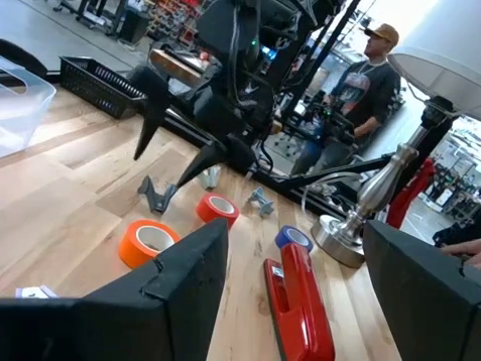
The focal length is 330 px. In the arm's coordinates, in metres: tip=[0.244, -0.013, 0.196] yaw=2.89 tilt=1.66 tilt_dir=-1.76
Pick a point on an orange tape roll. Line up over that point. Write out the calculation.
Orange tape roll: at (149, 236)
Where the gripper would land: below the picture
Gap right in the picture ≈ -0.071 m
Gap up in the picture ≈ 0.237 m
Picture right, in the arm's axes = (cos(yaw), sin(yaw)) = (cos(2.89), sin(2.89)) = (-0.969, 0.249)
Picture up, in the arm's axes = (-sin(yaw), cos(yaw)) = (-0.249, -0.969)
Move = gap right × picture right + gap up × picture up = -0.071 × (-0.969, 0.249) + 0.237 × (-0.249, -0.969) = (0.010, -0.247) m
Target = tip + move = (0.244, -0.013) + (0.010, -0.247) = (0.254, -0.260) m
Distance to move = √(0.010² + (-0.247)²) = 0.247 m
Already lined up (within 0.02 m)? 0.247 ≥ 0.02, so no
